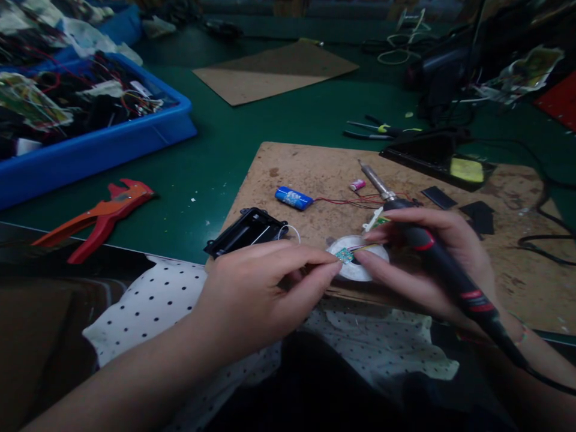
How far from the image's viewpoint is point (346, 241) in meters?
0.19

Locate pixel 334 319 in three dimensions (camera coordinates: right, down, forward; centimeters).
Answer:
(8.9, 26.3, 34.8)

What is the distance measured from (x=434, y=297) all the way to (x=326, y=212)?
166 mm

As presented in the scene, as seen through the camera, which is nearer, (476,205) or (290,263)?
(290,263)

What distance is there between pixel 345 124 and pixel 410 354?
1.852 ft

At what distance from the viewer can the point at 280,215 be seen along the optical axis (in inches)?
10.60

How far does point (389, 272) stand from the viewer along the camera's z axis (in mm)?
154

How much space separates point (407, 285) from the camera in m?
0.15

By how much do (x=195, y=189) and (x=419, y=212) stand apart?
1.060 ft

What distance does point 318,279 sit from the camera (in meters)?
0.14

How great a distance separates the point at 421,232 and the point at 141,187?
385 mm

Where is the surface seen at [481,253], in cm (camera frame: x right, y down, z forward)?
(14.4, 3.7, 13.7)

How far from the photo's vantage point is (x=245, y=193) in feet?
0.95

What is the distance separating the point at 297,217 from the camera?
267 millimetres

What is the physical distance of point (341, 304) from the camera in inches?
14.46

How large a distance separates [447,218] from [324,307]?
0.35 metres

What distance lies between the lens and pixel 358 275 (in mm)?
171

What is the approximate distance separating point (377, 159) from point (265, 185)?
0.20 metres

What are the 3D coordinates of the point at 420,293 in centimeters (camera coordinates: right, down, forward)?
(10.5, 8.2, 14.5)
